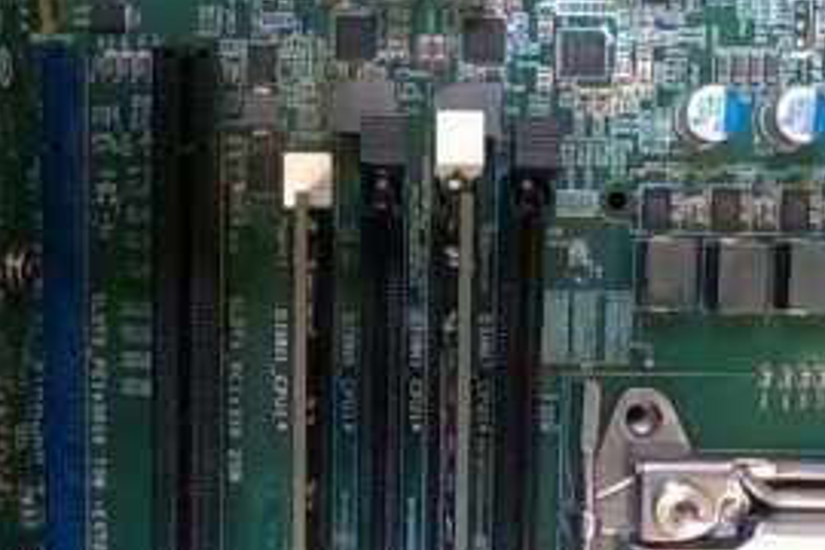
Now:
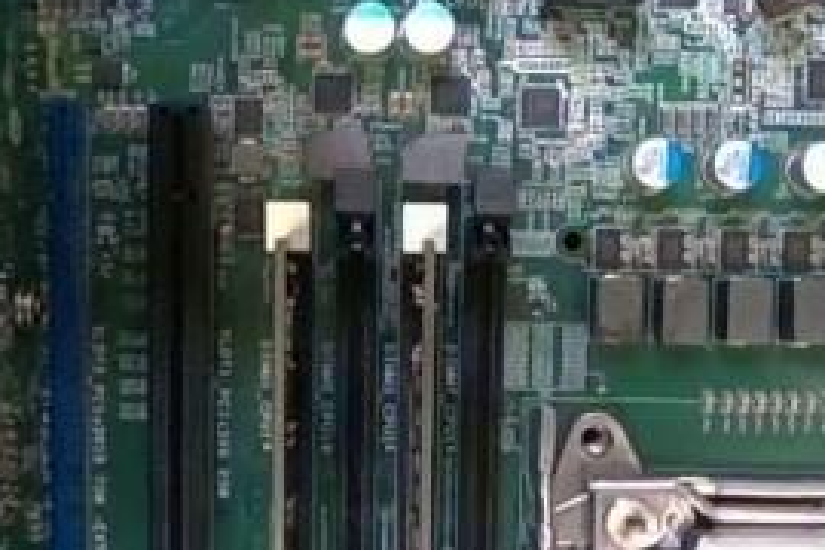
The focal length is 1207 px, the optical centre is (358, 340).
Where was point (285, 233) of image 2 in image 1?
[306, 187]
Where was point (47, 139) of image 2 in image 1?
[41, 84]
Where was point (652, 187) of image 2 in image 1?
[707, 140]
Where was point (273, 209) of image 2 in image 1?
[292, 160]
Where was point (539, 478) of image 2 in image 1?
[581, 460]
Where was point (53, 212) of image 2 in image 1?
[48, 166]
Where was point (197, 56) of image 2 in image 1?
out of view
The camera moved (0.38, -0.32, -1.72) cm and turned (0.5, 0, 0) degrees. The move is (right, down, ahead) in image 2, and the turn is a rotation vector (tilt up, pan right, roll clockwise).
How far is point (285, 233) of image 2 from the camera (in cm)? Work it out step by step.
Match in image 1: (306, 187)
Lens distortion: small
Corrected for the turn = (306, 187) rotated by (-0.5, 0, 0) degrees = (306, 198)
Parallax in y = 198 - 233 = -35 px
Pixels from centre = 198 - 340 = -142 px
Depth = (focal length * move down - pixels from centre * move ahead) / parallax = (1207 * (-0.32) - (-142) * (-1.72)) / (-35) = (-386.24 - 244.24) / (-35) = -630.48 / (-35) = 18.0 cm
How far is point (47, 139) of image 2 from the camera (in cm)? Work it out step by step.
Match in image 1: (41, 84)
Lens distortion: small
Corrected for the turn = (41, 84) rotated by (-0.5, 0, 0) degrees = (42, 95)
Parallax in y = 95 - 139 = -44 px
Pixels from centre = 95 - 340 = -245 px
Depth = (focal length * move down - pixels from centre * move ahead) / parallax = (1207 * (-0.32) - (-245) * (-1.72)) / (-44) = (-386.24 - 421.4) / (-44) = -807.64 / (-44) = 18.4 cm
